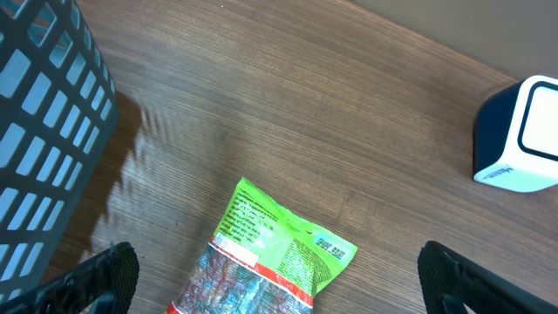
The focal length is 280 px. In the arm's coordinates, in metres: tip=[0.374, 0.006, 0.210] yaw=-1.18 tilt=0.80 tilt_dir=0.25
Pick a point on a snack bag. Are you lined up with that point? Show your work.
Snack bag: pixel (274, 257)
Going straight down, the gripper lands at: (249, 256)
Offset right in the image ≈ 0.024 m
Offset up in the image ≈ -0.001 m
Image right, in the arm's axes = (cos(yaw), sin(yaw)) = (cos(-1.18), sin(-1.18)) = (0.381, -0.925)
Image up, in the arm's axes = (-sin(yaw), cos(yaw)) = (0.925, 0.381)
Move = offset right * image right + offset up * image up = 0.024 * (0.381, -0.925) + (-0.001) * (0.925, 0.381) = (0.008, -0.023) m
New position = tip + move = (0.374, 0.006) + (0.008, -0.023) = (0.382, -0.017) m
Distance to move = sqrt(0.008^2 + (-0.023)^2) = 0.024 m
Lined up (within 0.02 m)? 0.024 >= 0.02, so no
